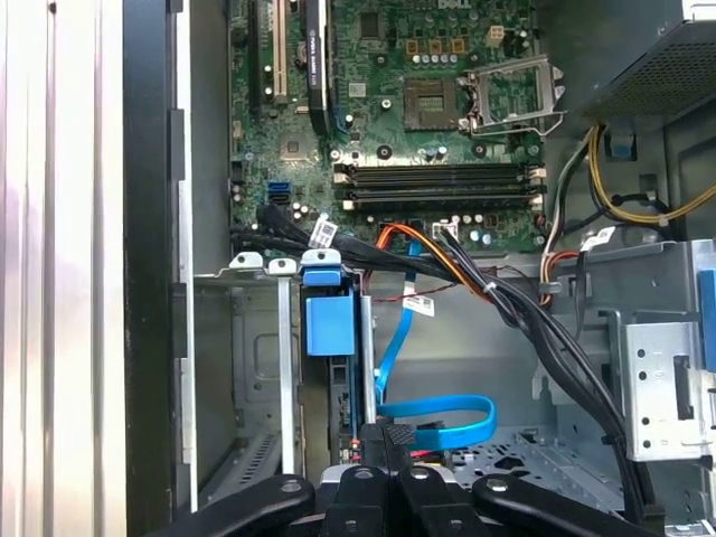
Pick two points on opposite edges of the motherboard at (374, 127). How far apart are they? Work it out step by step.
True size ≈ 23.6 cm
Edges: (232, 127), (539, 127)
Size in pixels = 539 − 232 = 307 px
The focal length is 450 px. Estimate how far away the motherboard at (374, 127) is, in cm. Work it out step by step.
Depth = focal length × true size / size in pixels = 450 × 23.6 / 307 = 34.6 cm
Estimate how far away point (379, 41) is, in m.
0.35
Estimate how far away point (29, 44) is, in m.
0.37
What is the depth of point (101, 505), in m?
0.35
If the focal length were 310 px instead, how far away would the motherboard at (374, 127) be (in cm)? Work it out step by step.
Depth = focal length × true size / size in pixels = 310 × 23.6 / 307 = 23.8 cm
